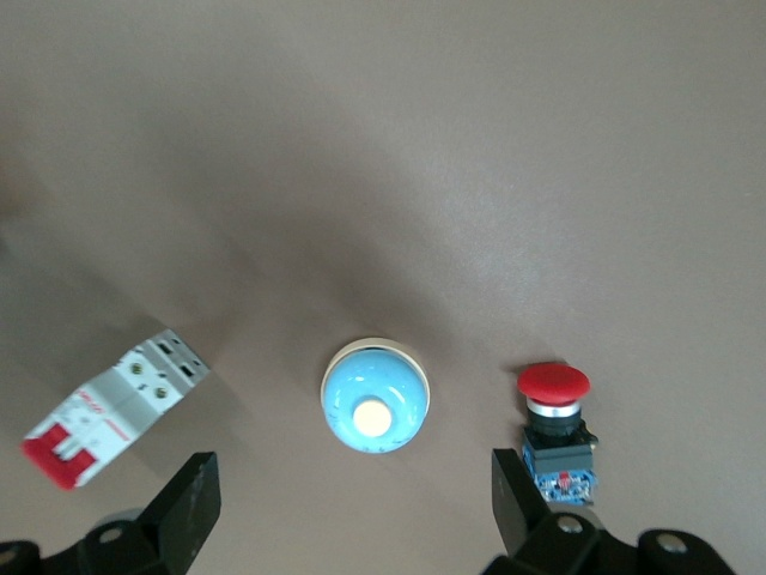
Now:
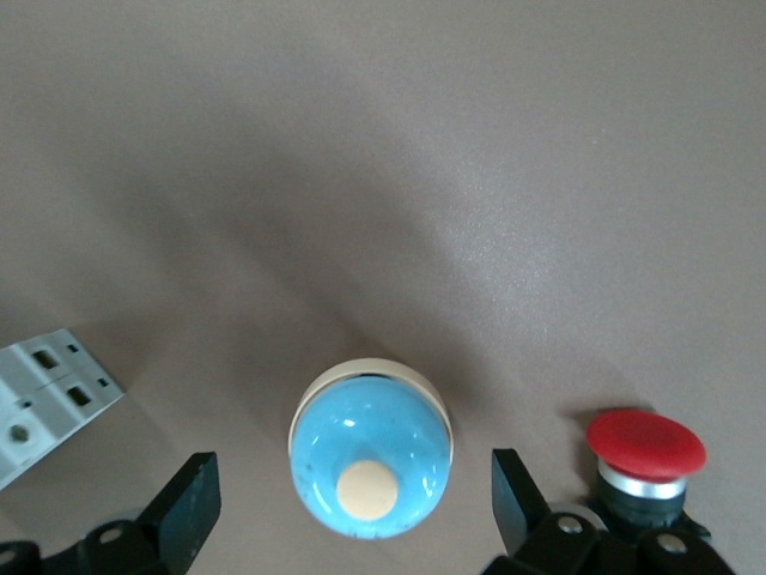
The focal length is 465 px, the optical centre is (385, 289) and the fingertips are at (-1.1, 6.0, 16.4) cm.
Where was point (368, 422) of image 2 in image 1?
[372, 378]
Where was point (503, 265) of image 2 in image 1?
[457, 270]
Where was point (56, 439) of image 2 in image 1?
[180, 395]
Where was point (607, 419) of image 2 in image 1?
[532, 371]
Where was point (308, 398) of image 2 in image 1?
[332, 365]
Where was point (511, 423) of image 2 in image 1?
[470, 377]
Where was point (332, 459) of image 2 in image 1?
[349, 402]
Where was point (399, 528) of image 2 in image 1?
[395, 444]
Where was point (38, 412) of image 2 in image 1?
[169, 379]
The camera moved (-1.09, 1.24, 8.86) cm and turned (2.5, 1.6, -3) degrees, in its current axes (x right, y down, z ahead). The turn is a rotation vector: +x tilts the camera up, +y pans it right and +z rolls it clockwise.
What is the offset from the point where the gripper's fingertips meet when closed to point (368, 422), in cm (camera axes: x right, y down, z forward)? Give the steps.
Same point in image 1: (372, 378)
Lens distortion: small
Corrected for the turn = (372, 378) rotated by (-2.5, -1.6, 3) degrees = (354, 398)
Parallax in y = 398 - 422 = -24 px
Pixels from centre = 398 - 289 = 109 px
Depth = (focal length × move down - pixels from centre × move ahead) / parallax = (465 × 1.24 - 109 × 8.86) / (-24) = (576.6 - 965.74) / (-24) = -389.14 / (-24) = 16.2 cm
Right of the camera = (x - centre x) × depth / focal length = (368 - 385) × 16.2 / 465 = -0.6 cm
Down from the camera = (y - centre y) × depth / focal length = (422 - 289) × 16.2 / 465 = 4.6 cm
From the fingertips = (right, down, depth) - fingertips = (-0.6, 4.6, 16.2) - (-1.1, 6.0, 16.4) = (0.5, -1.4, -0.2) cm
Would the fingertips close on that exact spot? maybe
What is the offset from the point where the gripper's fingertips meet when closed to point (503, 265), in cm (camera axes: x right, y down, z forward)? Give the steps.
Same point in image 1: (457, 270)
Lens distortion: small
Corrected for the turn = (457, 270) rotated by (-2.5, -1.6, 3) degrees = (444, 294)
Parallax in x = 444 - 503 = -59 px
Pixels from centre = 444 - 385 = 59 px
Depth = (focal length × move right - pixels from centre × move ahead) / parallax = (465 × (-1.09) - 59 × 8.86) / (-59) = (-506.85 - 522.74) / (-59) = -1029.59 / (-59) = 17.5 cm
Right of the camera = (x - centre x) × depth / focal length = (503 - 385) × 17.5 / 465 = 4.4 cm
Down from the camera = (y - centre y) × depth / focal length = (265 - 289) × 17.5 / 465 = -0.9 cm
From the fingertips = (right, down, depth) - fingertips = (4.4, -0.9, 17.5) - (-1.1, 6.0, 16.4) = (5.5, -6.9, 1.1) cm
Would the fingertips close on that exact spot? no
